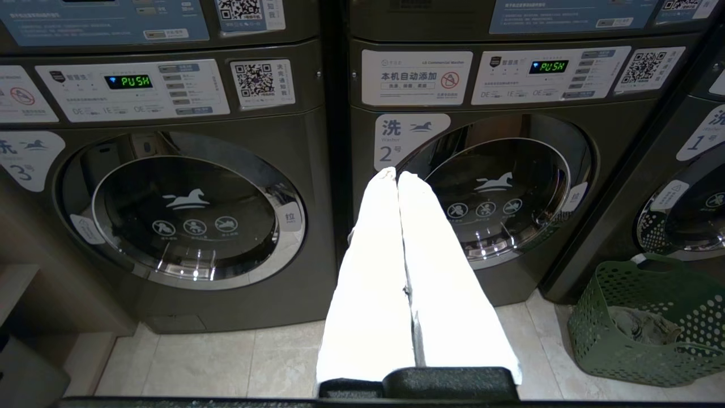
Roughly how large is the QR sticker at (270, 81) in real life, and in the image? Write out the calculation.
True size ~ 10.0 cm
Edge pixels: (235, 85), (292, 80)
Apparent size = sqrt((292 - 235)**2 + (85 - 80)**2) = 57 px
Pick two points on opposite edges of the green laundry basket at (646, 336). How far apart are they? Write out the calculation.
True size ~ 41.5 cm
Edge pixels: (646, 254), (646, 383)
Apparent size = 383 - 254 = 129 px
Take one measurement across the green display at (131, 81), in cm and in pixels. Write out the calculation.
True size ~ 7.2 cm
Edge pixels: (106, 82), (150, 81)
Apparent size = sqrt((150 - 106)**2 + (82 - 81)**2) = 44 px
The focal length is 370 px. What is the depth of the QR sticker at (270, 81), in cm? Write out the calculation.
Depth = focal length * true size / apparent size = 370 * 10.0 / 57 = 64.9 cm
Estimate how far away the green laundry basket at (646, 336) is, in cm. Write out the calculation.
Depth = focal length * true size / apparent size = 370 * 41.5 / 129 = 119.0 cm
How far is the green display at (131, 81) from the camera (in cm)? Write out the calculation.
Depth = focal length * true size / apparent size = 370 * 7.2 / 44 = 60.5 cm
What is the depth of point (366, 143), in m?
0.790
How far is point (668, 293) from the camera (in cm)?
121.2
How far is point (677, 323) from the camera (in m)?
1.232
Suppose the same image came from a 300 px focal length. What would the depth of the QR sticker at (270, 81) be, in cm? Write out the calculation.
Depth = focal length * true size / apparent size = 300 * 10.0 / 57 = 52.6 cm
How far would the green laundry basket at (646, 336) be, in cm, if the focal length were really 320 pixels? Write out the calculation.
Depth = focal length * true size / apparent size = 320 * 41.5 / 129 = 102.9 cm
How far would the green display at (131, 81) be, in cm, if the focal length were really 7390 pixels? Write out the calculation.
Depth = focal length * true size / apparent size = 7390 * 7.2 / 44 = 1209.3 cm
